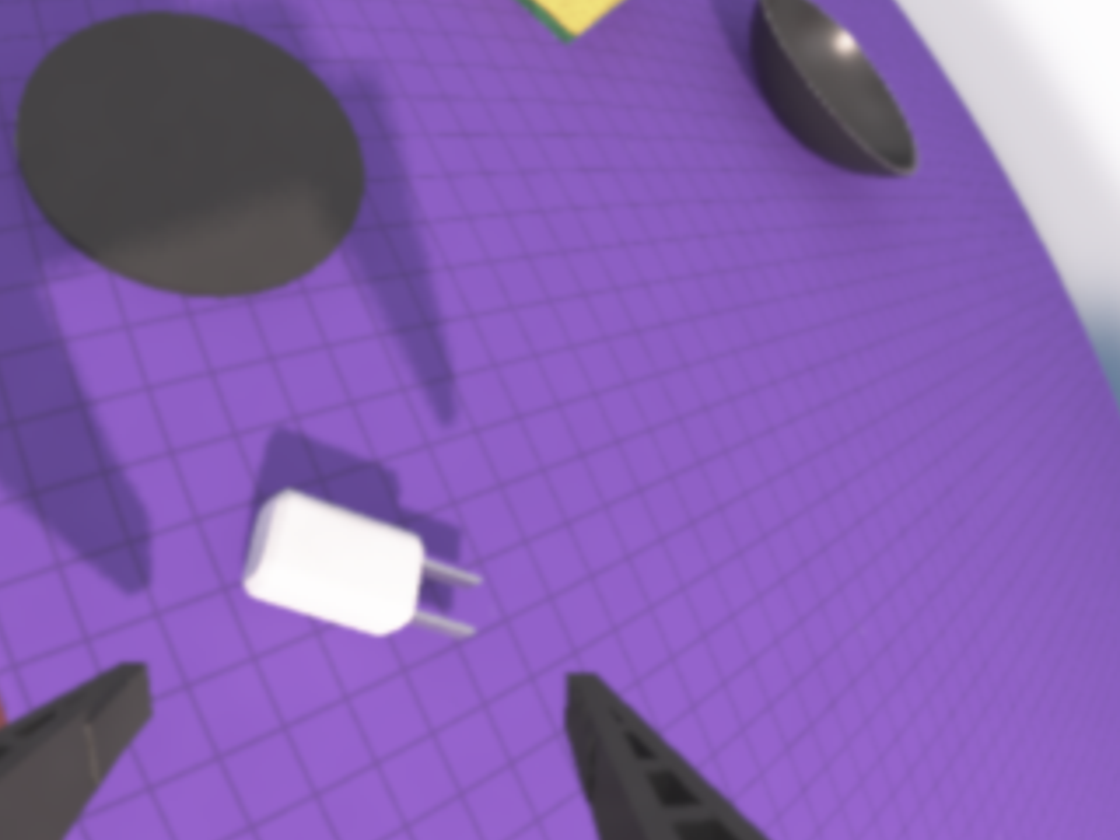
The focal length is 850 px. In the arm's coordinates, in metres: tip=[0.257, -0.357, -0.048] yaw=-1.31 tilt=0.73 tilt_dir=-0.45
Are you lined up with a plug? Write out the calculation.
Plug: pixel (344, 568)
Going straight down, the gripper lands at: (273, 717)
Error right in the image ≈ 0.008 m
Error up in the image ≈ 0.031 m
Image right, in the arm's axes = (cos(yaw), sin(yaw)) = (cos(-1.31), sin(-1.31)) = (0.258, -0.966)
Image up, in the arm's axes = (-sin(yaw), cos(yaw)) = (0.966, 0.258)
Move = error right × image right + error up × image up = 0.008 × (0.258, -0.966) + 0.031 × (0.966, 0.258) = (0.032, 0.000) m
Target = tip + move = (0.257, -0.357) + (0.032, 0.000) = (0.289, -0.357) m
Distance to move = √(0.032² + 0.000²) = 0.032 m
Lined up (within 0.02 m)? 0.032 ≥ 0.02, so no
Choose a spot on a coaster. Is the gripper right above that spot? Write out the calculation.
Coaster: pixel (187, 155)
Going straight down, the gripper lands at: (273, 717)
Error right in the image ≈ -0.040 m
Error up in the image ≈ 0.140 m
Image right, in the arm's axes = (cos(yaw), sin(yaw)) = (cos(-1.31), sin(-1.31)) = (0.258, -0.966)
Image up, in the arm's axes = (-sin(yaw), cos(yaw)) = (0.966, 0.258)
Move = error right × image right + error up × image up = -0.040 × (0.258, -0.966) + 0.140 × (0.966, 0.258) = (0.125, 0.075) m
Target = tip + move = (0.257, -0.357) + (0.125, 0.075) = (0.382, -0.282) m
Distance to move = √(0.125² + 0.075²) = 0.146 m
Lined up (within 0.02 m)? 0.146 ≥ 0.02, so no
